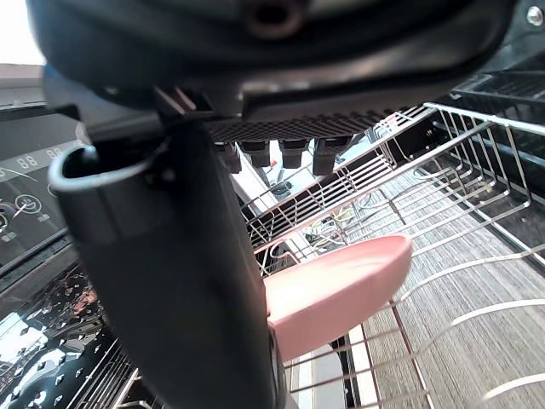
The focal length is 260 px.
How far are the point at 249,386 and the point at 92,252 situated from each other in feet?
0.172

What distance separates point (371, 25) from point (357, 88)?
1.1 cm

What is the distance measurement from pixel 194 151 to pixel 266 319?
53 millimetres

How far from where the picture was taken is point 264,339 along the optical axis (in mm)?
75

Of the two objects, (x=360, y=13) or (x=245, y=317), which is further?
(x=245, y=317)

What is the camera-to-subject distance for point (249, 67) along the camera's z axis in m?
0.047

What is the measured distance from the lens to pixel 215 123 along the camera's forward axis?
6.2 cm

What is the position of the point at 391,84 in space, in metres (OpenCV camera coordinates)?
(0.023, -0.025, 0.052)

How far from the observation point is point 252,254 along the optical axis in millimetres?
77

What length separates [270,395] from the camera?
0.259 feet

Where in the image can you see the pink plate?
[341, 285]

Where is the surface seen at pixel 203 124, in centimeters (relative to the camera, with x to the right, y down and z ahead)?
(-1.6, -1.9, 5.9)

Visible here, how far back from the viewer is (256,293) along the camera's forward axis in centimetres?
7.2

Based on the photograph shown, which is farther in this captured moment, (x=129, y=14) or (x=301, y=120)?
(x=301, y=120)

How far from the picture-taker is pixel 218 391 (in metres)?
0.065

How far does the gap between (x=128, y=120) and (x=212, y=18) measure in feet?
0.081

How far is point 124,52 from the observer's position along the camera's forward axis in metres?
0.044

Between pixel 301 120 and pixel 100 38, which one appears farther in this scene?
pixel 301 120
